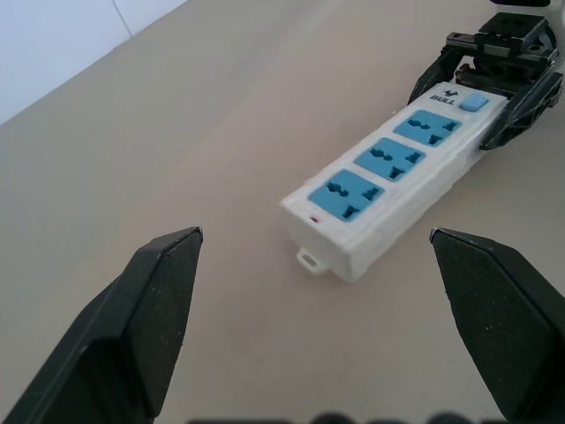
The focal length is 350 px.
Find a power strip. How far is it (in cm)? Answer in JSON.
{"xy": [350, 212], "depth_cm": 21.6}
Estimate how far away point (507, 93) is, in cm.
25.2
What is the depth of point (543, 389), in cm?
6.2
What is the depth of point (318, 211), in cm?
21.6
